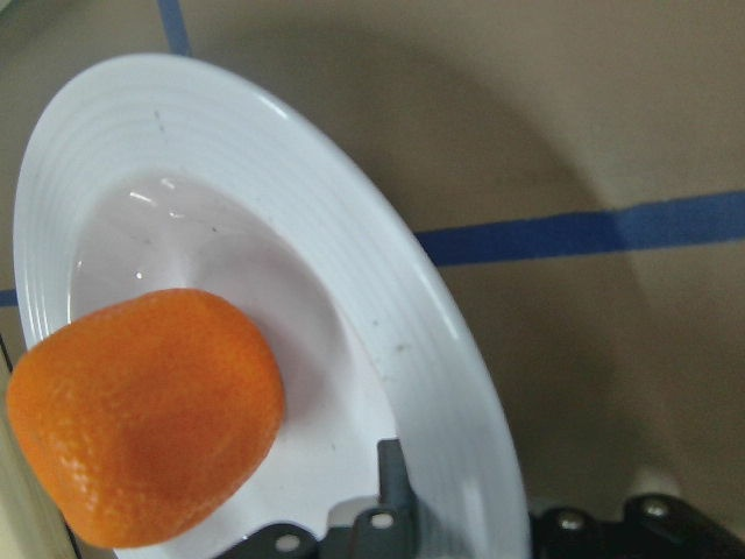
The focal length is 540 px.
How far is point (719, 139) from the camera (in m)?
0.103
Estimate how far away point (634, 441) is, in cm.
12.8
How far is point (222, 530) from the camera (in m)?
0.211
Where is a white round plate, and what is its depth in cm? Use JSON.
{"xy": [169, 175], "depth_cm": 14.8}
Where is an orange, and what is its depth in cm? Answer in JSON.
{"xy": [146, 408], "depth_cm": 13.8}
